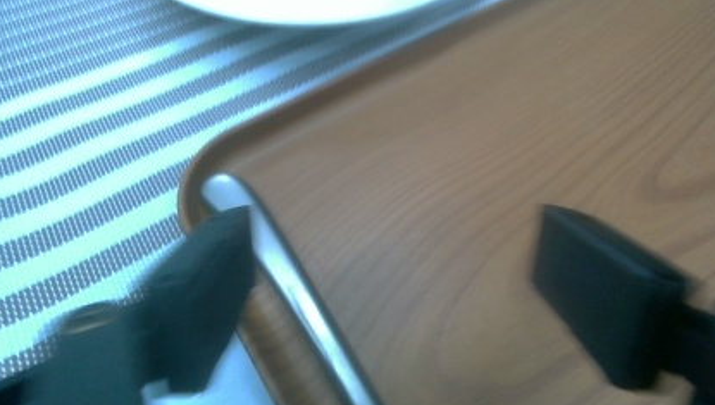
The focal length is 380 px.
* **larger camera distance the wooden tray seen at <476, 169> or the spot at pixel <109, 19>:** the spot at pixel <109, 19>
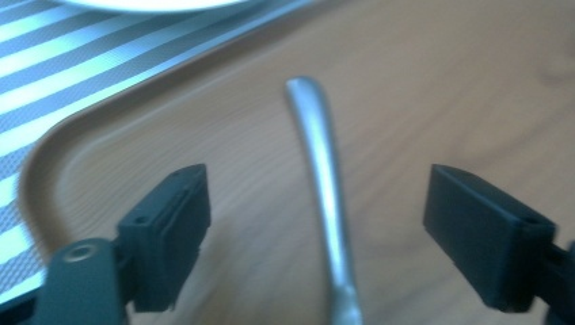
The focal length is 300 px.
* **larger camera distance the spot at pixel <179, 207> or the spot at pixel <488, 144>:** the spot at pixel <488, 144>
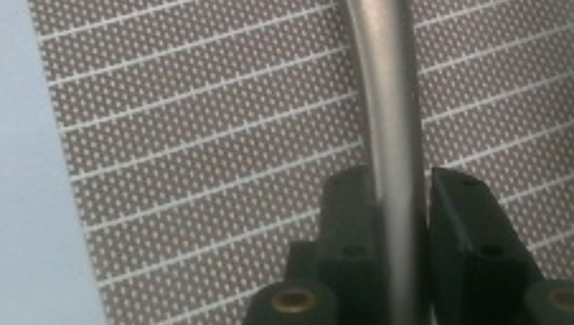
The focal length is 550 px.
* **larger camera distance the spot at pixel <234, 209> or the metal utensil handle seen at <379, 67>:** the spot at pixel <234, 209>
